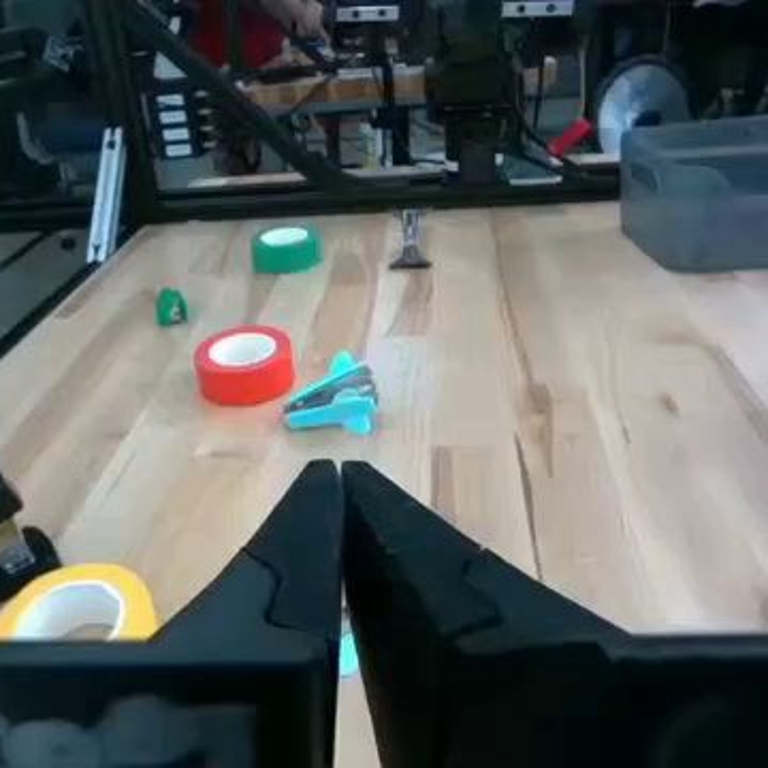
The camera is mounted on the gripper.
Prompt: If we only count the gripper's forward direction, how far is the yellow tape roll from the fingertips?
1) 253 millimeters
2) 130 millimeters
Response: 2

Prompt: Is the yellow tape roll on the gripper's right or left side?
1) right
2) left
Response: 2

